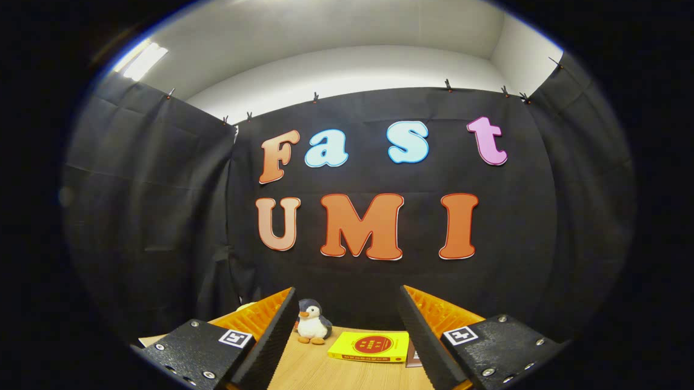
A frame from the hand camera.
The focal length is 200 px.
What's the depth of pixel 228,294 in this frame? 975 mm
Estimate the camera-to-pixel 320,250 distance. 898 mm
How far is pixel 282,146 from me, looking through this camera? 1124 mm
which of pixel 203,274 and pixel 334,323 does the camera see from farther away pixel 203,274
